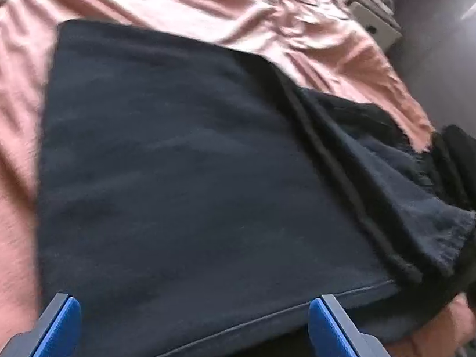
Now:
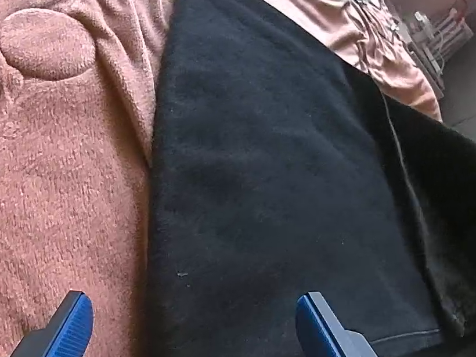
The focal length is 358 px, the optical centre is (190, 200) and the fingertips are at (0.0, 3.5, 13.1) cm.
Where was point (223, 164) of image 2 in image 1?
[94, 195]
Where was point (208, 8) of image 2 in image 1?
[73, 57]
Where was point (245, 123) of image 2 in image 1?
[118, 150]
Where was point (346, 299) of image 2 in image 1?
[246, 278]
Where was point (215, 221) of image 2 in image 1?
[87, 246]
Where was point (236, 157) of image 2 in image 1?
[108, 185]
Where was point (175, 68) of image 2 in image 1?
[47, 124]
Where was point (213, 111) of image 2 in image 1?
[84, 151]
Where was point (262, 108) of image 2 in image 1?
[136, 131]
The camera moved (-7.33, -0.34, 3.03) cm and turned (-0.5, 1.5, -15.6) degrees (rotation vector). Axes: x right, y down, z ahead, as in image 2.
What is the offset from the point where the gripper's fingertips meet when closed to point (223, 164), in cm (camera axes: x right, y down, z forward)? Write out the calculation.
Same point in image 1: (94, 195)
Lens distortion: small
With the camera's turn undone = (94, 195) rotated by (0.5, -1.5, 15.6) degrees = (89, 165)
Parallax in x = 89 − 223 = -134 px
Pixels from centre = 89 − 190 = -101 px
Depth = (focal length × move right − pixels from centre × move ahead) / parallax = (358 × (-7.33) − (-101) × 3.03) / (-134) = (-2624.14 − (-306.03)) / (-134) = -2318.11 / (-134) = 17.3 cm
Right of the camera = (x − centre x) × depth / focal length = (223 − 190) × 17.3 / 358 = 1.6 cm
Down from the camera = (y − centre y) × depth / focal length = (164 − 200) × 17.3 / 358 = -1.7 cm
From the fingertips = (right, down, depth) − fingertips = (1.6, -1.7, 17.3) − (0.0, 3.5, 13.1) = (1.6, -5.2, 4.2) cm
Between the fingers? no
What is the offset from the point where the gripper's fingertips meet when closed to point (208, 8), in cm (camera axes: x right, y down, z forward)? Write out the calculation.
Same point in image 1: (73, 57)
Lens distortion: too large to triangulate
Depth ≈ 21.8 cm
Right of the camera ≈ 1.2 cm
Down from the camera ≈ -13.0 cm
From the fingertips = (right, down, depth) − fingertips = (1.2, -13.0, 21.8) − (0.0, 3.5, 13.1) = (1.2, -16.5, 8.7) cm
Between the fingers? no
